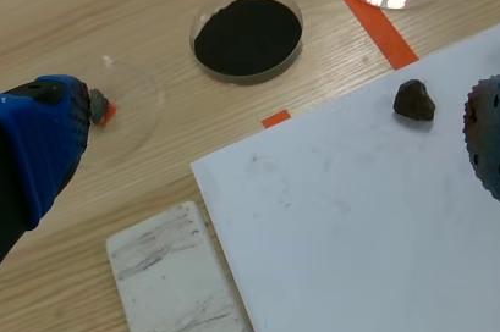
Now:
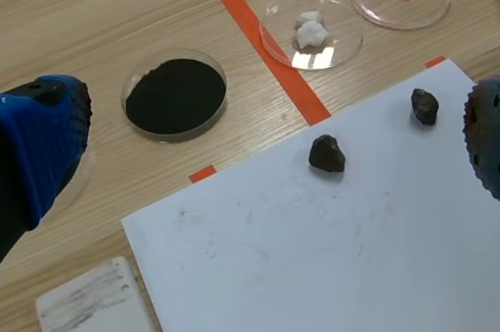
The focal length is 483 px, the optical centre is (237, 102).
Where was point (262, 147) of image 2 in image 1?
[341, 91]
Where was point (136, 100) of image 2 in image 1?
[205, 41]
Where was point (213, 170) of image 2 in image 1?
[287, 115]
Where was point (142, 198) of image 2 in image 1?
[212, 142]
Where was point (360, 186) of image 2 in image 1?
[451, 137]
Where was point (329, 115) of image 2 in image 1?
[416, 58]
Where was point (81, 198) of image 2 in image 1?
[150, 140]
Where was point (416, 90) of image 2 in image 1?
out of view
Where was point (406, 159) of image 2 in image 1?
out of view
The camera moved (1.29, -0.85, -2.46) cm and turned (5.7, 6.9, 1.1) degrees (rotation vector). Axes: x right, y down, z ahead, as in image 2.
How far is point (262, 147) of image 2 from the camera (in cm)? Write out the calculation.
Same point in image 1: (341, 91)
Lens distortion: small
With the camera's turn undone = (341, 91) rotated by (-5.7, -6.9, -1.1) degrees = (282, 138)
Shift in x = 282 - 262 = 20 px
Pixels from centre = 282 - 237 = 45 px
Depth = (focal length × move right - pixels from centre × move ahead) / shift = (483 × 1.29 - 45 × (-2.46)) / 20 = (623.07 - (-110.7)) / 20 = 733.77 / 20 = 36.7 cm
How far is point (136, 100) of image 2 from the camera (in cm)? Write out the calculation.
Same point in image 1: (205, 41)
Lens distortion: small
With the camera's turn undone = (205, 41) rotated by (-5.7, -6.9, -1.1) degrees = (146, 90)
Shift in x = 146 - 136 = 10 px
Pixels from centre = 146 - 237 = -91 px
Depth = (focal length × move right - pixels from centre × move ahead) / shift = (483 × 1.29 - (-91) × (-2.46)) / 10 = (623.07 - 223.86) / 10 = 399.21 / 10 = 39.9 cm
